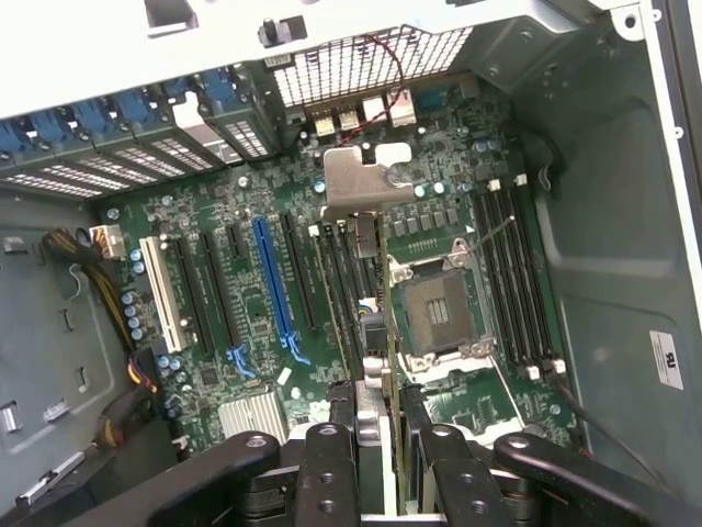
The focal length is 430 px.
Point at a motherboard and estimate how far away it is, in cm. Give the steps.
Location: (249, 296)
Endpoints: (132, 335), (543, 257)
Apparent size = sqrt((543 - 132)**2 + (335 - 257)**2) = 418 px
Actual size ~ 31.7 cm
Distance = focal length * actual size / apparent size = 430 * 31.7 / 418 = 32.6 cm
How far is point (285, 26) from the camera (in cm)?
17.5
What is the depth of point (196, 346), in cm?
32.7
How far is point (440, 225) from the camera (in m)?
0.33
